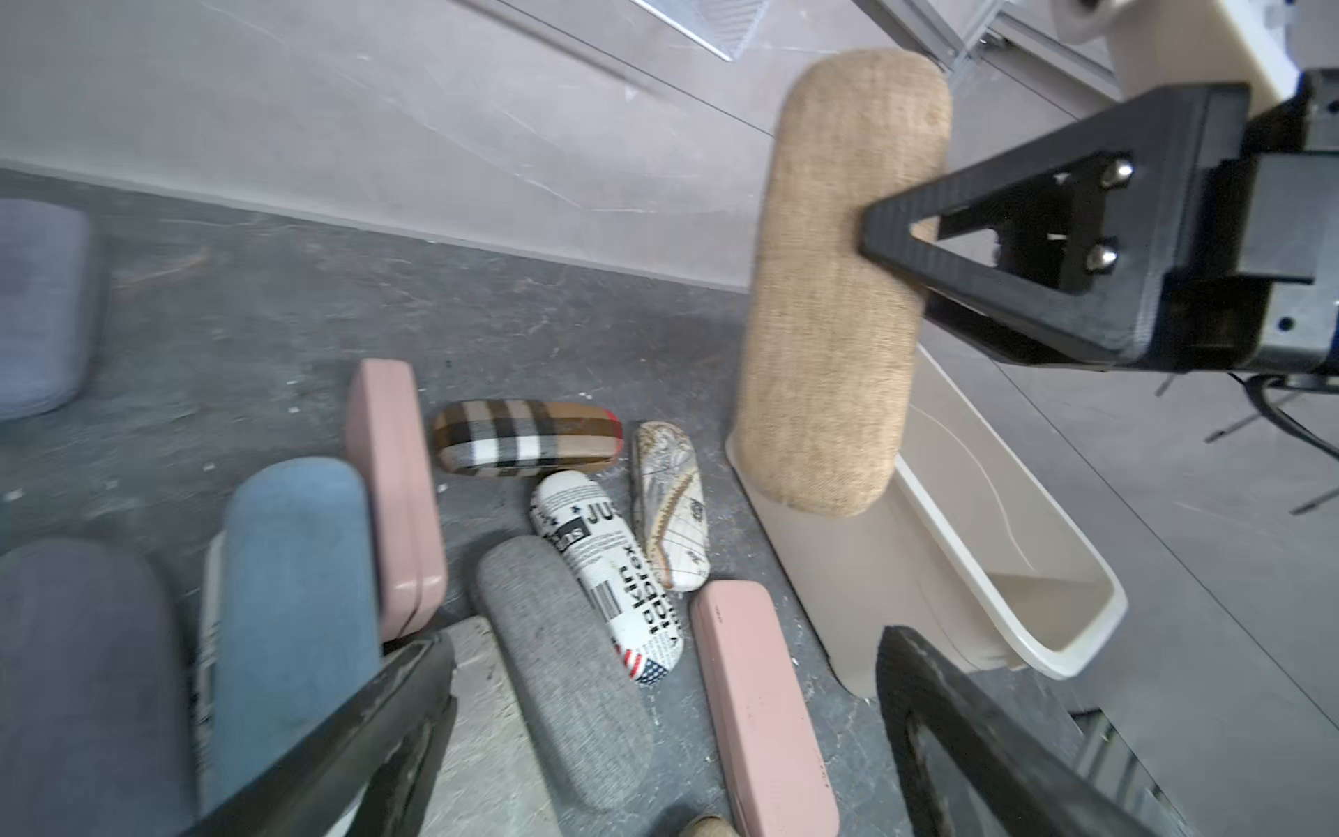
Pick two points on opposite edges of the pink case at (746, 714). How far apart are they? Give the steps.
Physical span ≈ 7.2 cm
Edges: (713, 723), (804, 701)
Span in pixels = √((804 − 713)² + (723 − 701)²) = 94 px
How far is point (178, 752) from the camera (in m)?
0.195
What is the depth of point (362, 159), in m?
0.470
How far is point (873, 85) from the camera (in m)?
0.155
